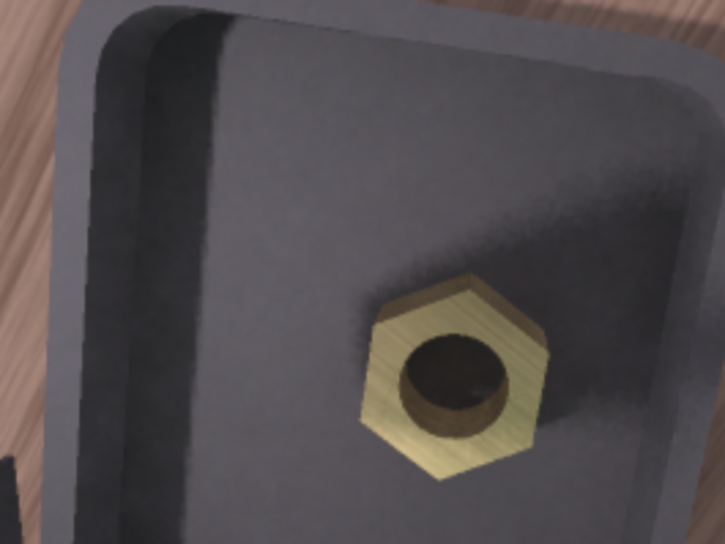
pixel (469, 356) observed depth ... 20.1 cm
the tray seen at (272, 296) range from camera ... 20.4 cm
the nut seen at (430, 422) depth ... 19.4 cm
